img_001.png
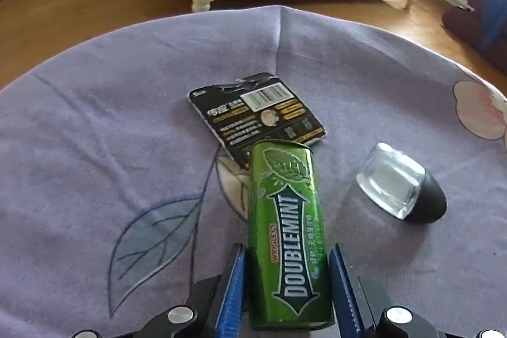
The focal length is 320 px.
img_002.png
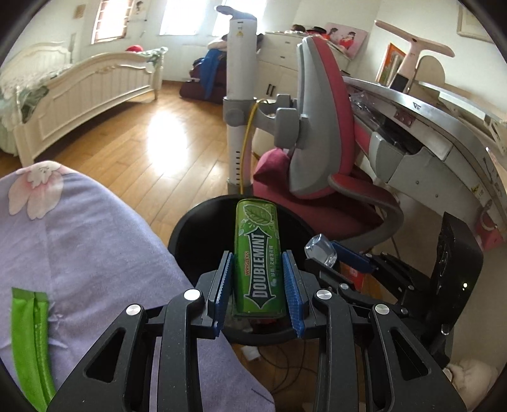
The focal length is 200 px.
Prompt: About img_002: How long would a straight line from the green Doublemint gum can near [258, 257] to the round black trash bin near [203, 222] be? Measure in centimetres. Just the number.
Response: 24.6

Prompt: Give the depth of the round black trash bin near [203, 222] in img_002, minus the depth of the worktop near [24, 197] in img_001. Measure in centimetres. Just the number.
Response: 22.8

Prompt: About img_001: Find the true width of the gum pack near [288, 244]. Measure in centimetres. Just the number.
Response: 2.9

